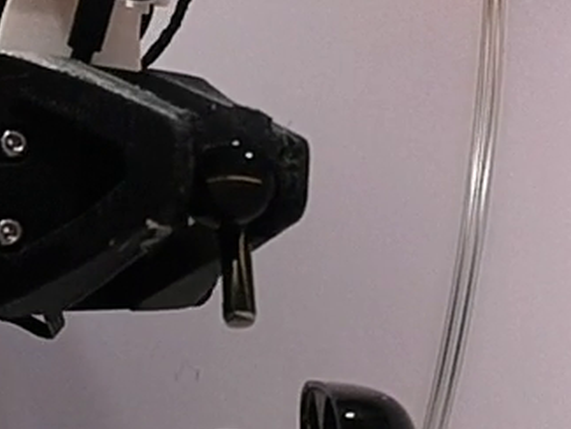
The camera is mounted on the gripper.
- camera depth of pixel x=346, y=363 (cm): 90.8
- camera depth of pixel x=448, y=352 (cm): 98.1
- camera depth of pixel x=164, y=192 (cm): 9.3
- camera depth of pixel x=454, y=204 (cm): 99.6
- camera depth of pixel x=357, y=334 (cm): 91.5
